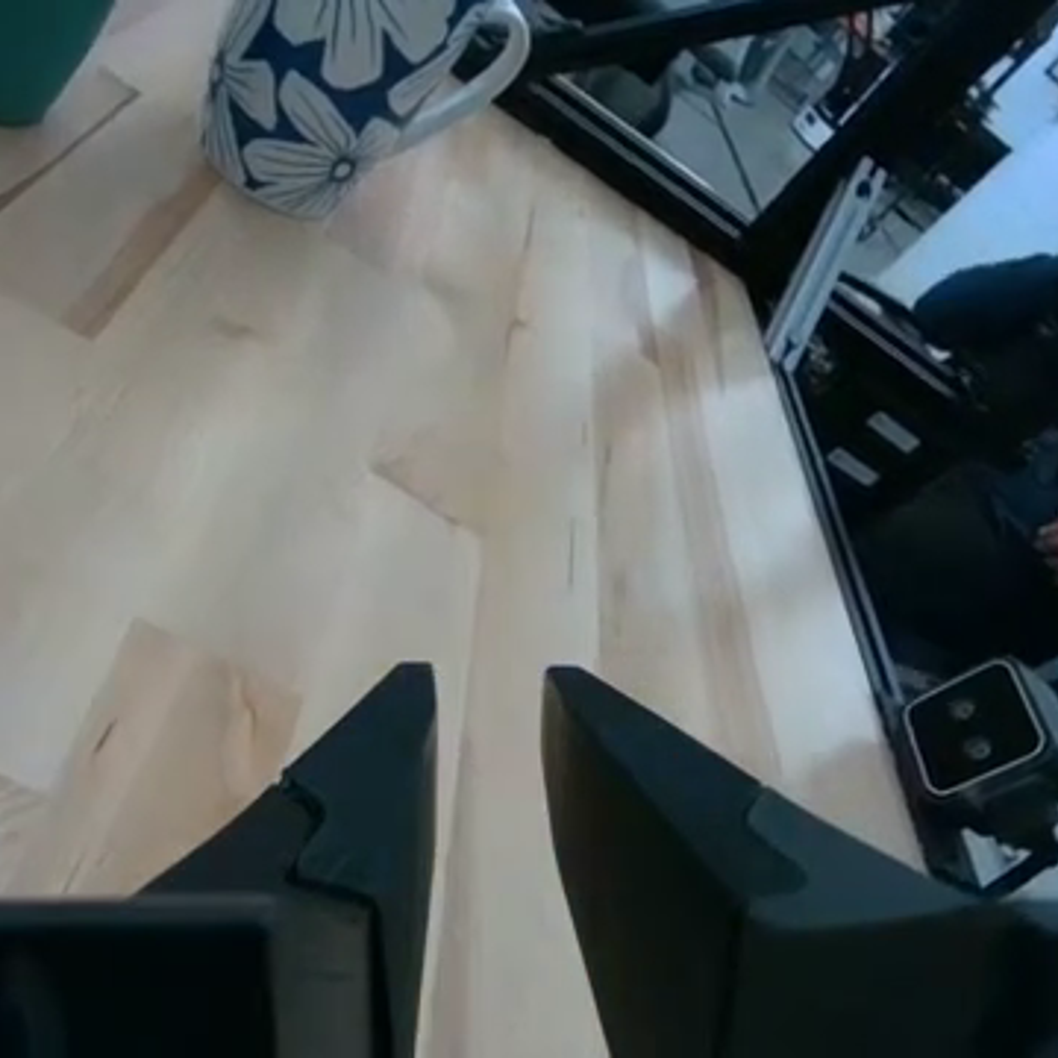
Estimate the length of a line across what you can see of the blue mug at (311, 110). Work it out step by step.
Actual size ≈ 10.5 cm
Edges: (204, 110), (474, 110)
Size in pixels = 474 - 204 = 270 px
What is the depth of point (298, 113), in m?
0.338
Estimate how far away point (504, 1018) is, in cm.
21.1
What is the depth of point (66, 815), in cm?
18.2
